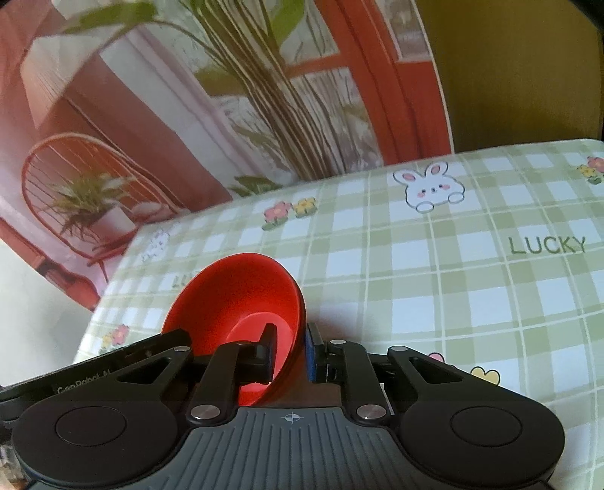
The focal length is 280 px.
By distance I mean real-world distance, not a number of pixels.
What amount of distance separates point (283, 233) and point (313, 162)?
152 millimetres

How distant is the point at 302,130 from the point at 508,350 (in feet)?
1.218

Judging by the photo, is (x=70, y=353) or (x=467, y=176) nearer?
(x=467, y=176)

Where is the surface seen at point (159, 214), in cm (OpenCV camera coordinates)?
(-29.1, -11.0, 59.2)

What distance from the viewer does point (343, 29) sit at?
0.794 feet

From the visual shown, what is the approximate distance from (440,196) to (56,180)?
71.9 centimetres

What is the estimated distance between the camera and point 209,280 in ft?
0.741

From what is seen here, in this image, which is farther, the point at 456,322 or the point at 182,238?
the point at 182,238

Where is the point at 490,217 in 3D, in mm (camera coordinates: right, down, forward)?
(200, -45, 226)

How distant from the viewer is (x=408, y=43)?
23.5 cm

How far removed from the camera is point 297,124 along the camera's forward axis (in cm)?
37.5

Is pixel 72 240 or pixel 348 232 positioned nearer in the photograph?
pixel 348 232

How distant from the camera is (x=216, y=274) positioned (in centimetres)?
22.4

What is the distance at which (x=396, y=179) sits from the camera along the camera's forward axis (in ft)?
1.074

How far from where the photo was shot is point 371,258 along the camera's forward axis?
26.8 cm

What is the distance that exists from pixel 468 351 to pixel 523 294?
2.73 inches

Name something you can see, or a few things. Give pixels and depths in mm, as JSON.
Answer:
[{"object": "red bowls", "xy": [234, 298], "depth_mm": 233}]

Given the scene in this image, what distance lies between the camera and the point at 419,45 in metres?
0.233
